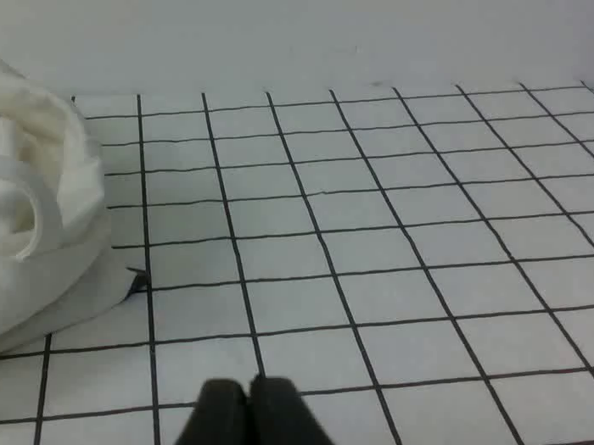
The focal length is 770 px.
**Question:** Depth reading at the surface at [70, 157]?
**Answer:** The surface at [70, 157] sits about 334 millimeters away.

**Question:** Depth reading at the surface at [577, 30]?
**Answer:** The surface at [577, 30] sits about 595 millimeters away.

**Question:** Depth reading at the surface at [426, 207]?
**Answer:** The surface at [426, 207] sits about 459 millimeters away.

